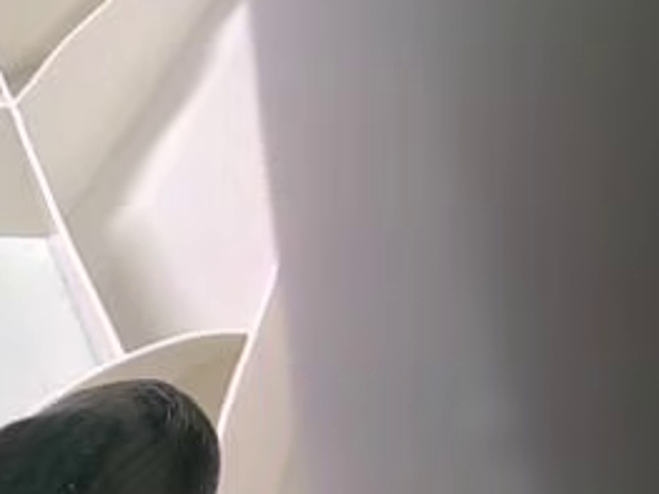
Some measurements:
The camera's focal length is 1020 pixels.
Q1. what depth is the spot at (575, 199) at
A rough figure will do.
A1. roughly 4 centimetres

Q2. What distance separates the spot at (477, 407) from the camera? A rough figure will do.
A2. roughly 5 centimetres

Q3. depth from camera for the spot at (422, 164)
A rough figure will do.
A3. roughly 4 centimetres

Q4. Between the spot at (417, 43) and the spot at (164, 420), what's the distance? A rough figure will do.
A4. roughly 4 centimetres

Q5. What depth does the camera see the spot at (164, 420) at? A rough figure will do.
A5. roughly 7 centimetres

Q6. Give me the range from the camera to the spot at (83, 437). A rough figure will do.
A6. roughly 7 centimetres

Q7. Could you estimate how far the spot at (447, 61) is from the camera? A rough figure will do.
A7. roughly 4 centimetres

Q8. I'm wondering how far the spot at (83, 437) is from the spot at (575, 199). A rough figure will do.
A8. roughly 4 centimetres

